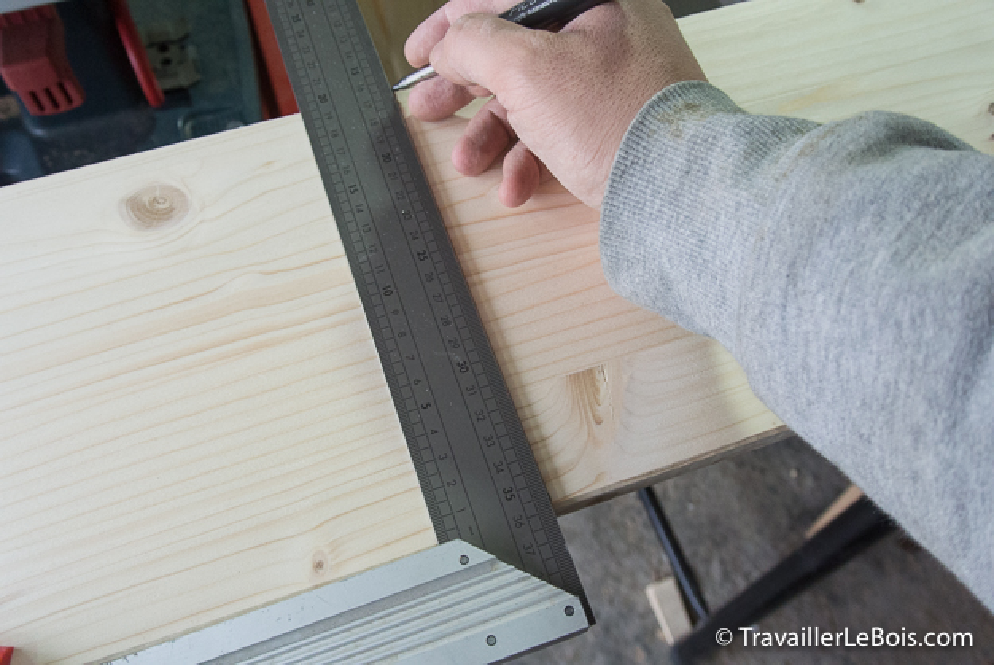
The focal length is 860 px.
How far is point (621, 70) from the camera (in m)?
0.425
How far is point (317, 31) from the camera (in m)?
0.505
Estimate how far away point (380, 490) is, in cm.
39.7
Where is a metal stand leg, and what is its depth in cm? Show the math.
Position in the image: (675, 557)
Opposite edges: (644, 487), (703, 619)
Size in pixels = √((703 - 644)² + (619 - 487)²) = 145 px
Actual size ≈ 14.0 cm
Depth = focal length · actual size / size in pixels = 860 · 14.0 / 145 = 83.0 cm
